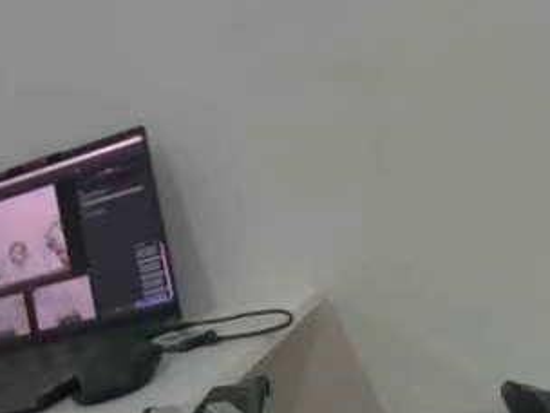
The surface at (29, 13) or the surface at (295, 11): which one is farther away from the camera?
surface at (29, 13)
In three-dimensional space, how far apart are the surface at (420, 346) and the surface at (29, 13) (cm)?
69.5
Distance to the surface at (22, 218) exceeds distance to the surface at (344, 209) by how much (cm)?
14.3
